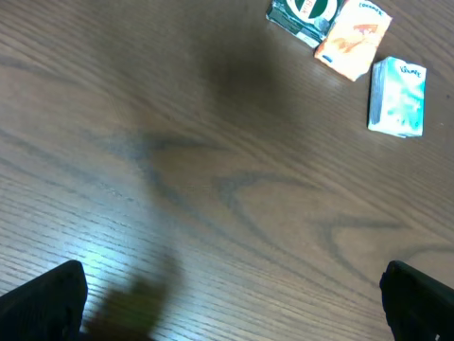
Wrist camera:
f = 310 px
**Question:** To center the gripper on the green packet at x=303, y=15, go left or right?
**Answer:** Right

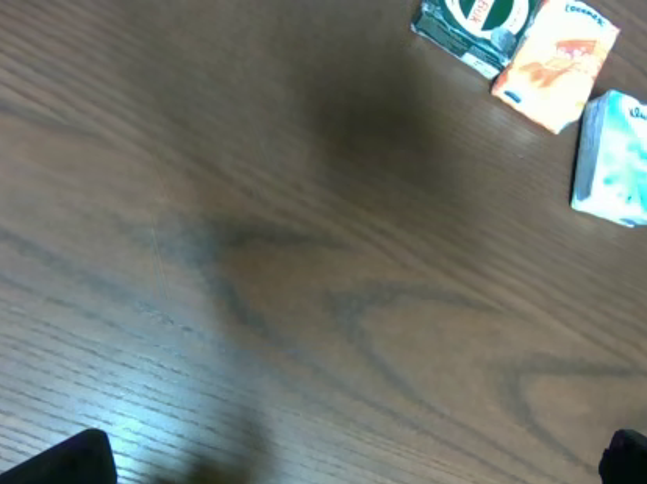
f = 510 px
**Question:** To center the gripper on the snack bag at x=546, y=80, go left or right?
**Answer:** Right

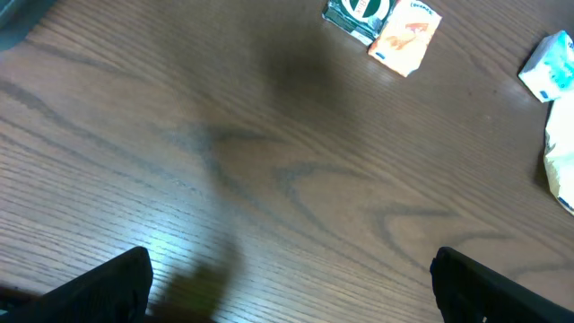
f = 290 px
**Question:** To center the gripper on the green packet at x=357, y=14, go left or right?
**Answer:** Right

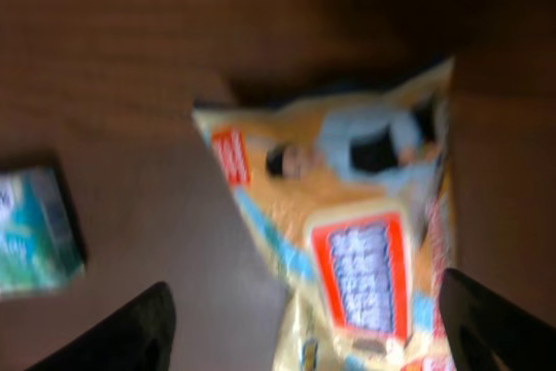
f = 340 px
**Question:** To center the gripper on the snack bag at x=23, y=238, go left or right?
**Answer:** Left

